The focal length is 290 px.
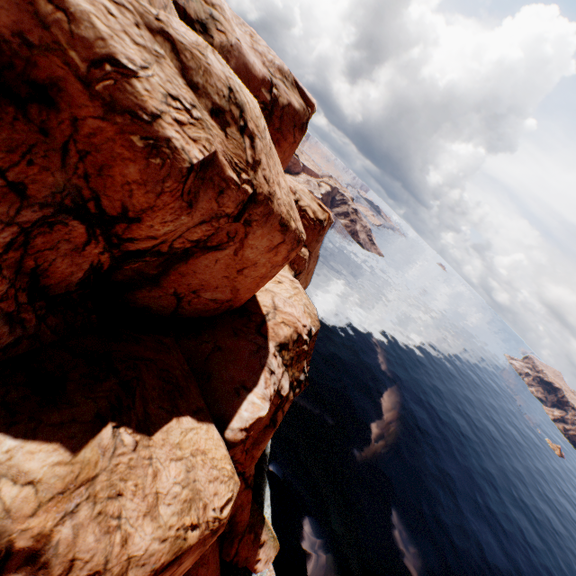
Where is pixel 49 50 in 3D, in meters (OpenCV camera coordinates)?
(-6.19, -6.14, 7.46)

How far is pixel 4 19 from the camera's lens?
6914 millimetres

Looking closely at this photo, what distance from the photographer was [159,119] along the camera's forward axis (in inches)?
360

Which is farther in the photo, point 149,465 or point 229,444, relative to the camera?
point 229,444

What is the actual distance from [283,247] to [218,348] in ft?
26.1

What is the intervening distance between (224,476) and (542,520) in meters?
89.3

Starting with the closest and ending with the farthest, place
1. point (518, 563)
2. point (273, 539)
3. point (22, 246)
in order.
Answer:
1. point (22, 246)
2. point (273, 539)
3. point (518, 563)

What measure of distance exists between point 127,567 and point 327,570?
91.7 ft

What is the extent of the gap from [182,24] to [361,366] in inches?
2265

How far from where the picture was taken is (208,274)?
16500 mm

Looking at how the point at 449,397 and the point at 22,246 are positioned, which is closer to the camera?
the point at 22,246

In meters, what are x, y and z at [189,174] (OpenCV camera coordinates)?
(-3.47, -4.01, 10.13)

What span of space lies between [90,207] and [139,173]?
2.02 m

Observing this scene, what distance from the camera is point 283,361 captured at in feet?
71.8

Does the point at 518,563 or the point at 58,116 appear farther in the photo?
the point at 518,563

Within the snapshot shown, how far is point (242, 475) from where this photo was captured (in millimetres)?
22000

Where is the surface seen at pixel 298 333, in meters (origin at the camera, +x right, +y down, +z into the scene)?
(0.83, 3.64, 23.05)

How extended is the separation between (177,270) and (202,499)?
1056 cm

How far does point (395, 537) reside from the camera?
35.6m

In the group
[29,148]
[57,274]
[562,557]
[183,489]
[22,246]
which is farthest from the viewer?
[562,557]

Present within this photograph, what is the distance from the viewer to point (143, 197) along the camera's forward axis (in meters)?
9.41

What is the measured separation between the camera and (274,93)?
1880 cm

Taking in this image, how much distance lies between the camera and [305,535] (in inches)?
1131
